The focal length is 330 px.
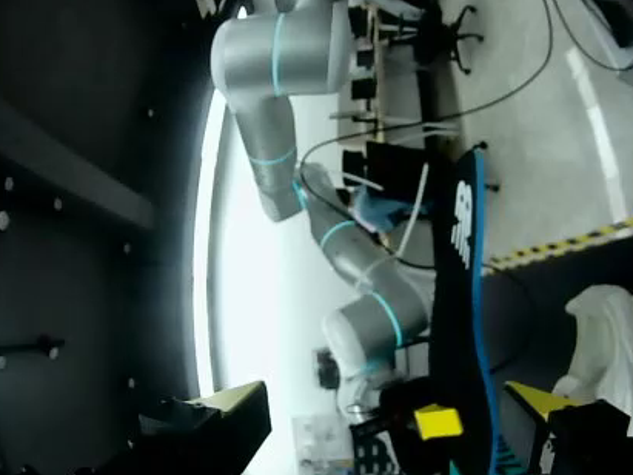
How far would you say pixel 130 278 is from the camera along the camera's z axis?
2.872 meters

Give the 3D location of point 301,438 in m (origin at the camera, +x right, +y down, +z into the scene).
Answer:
(-0.254, 2.061, 2.931)

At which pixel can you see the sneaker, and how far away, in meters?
(616, 341), 0.237 meters

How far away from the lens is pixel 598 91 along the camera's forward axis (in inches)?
37.34

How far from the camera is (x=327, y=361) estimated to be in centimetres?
273.6

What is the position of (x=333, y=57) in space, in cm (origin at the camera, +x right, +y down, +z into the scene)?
(1.0, -21.9, 35.5)

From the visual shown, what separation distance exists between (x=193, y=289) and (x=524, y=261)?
8.869ft

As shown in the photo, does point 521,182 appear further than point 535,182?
Yes

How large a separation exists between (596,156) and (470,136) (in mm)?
1538

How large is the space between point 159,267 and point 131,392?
1302 mm

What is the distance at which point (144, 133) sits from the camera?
125.33 inches

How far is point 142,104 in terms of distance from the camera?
3116mm

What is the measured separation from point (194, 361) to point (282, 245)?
4.705 ft

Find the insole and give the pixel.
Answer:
(461, 321)

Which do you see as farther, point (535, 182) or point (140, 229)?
point (140, 229)

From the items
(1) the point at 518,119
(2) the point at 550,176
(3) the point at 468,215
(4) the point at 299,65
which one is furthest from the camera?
(1) the point at 518,119

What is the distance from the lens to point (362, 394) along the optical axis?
1.247ft

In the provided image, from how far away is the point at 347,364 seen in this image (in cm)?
47.3

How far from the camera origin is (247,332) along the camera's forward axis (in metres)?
3.190
